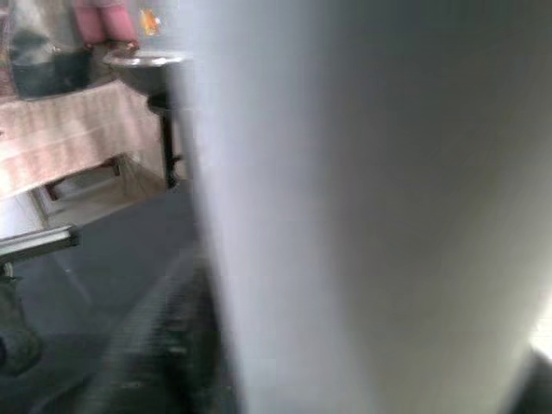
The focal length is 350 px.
camera range to the spot at (97,316): 0.27 m.
the spot at (486,269)/the spot at (126,24) closer to camera: The spot at (486,269).
the spot at (247,263) camera range: 0.06 m.
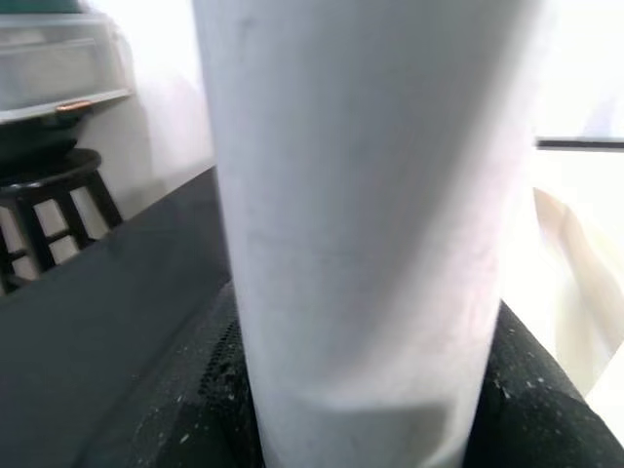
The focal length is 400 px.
camera range to the spot at (159,87): 0.88 m.
the spot at (72,53)/the spot at (456,414) closer to camera: The spot at (456,414).
the spot at (424,226) camera range: 0.05 m.
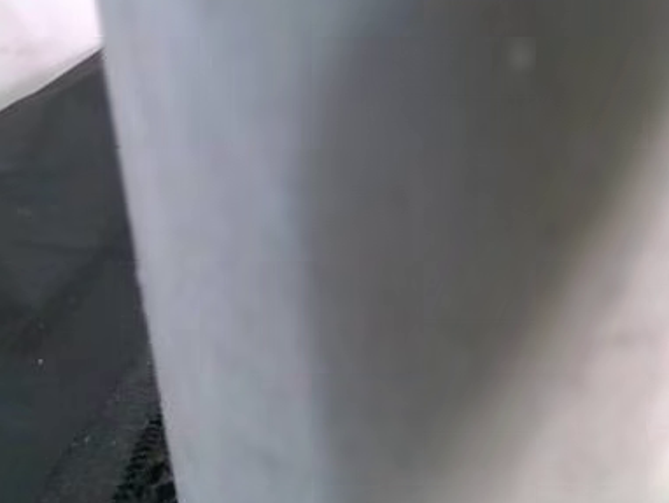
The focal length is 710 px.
camera range to the spot at (190,484): 0.06 m.
the spot at (11,172)/the spot at (372,181) closer to camera: The spot at (372,181).
the spot at (559,134) camera range: 0.05 m.
